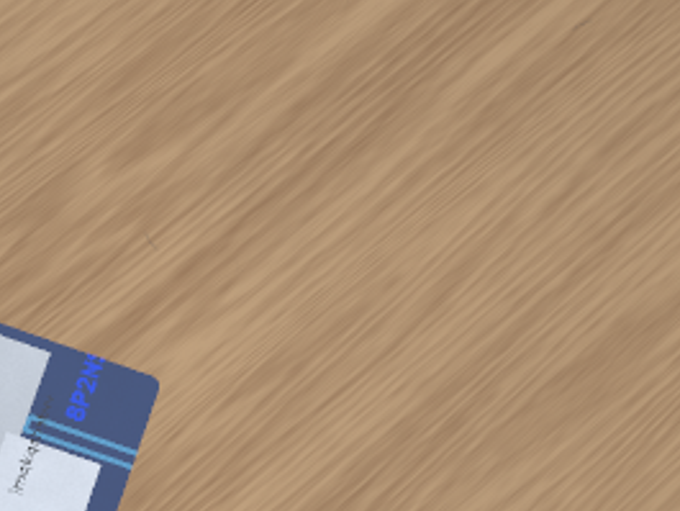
| far object pixel 632,214 vs the card near 24,491 | Pixel 632,214. |
| measured depth of pixel 204,491 | 26 centimeters. |
| camera-to-pixel 629,211 distance | 30 centimeters. |
| lens-to-pixel 191,399 distance | 26 centimeters. |
| pixel 191,399 to the card near 24,491 dist | 6 centimeters. |
| viewer distance to pixel 550,258 | 30 centimeters. |
| pixel 658,350 distance from lens | 30 centimeters. |
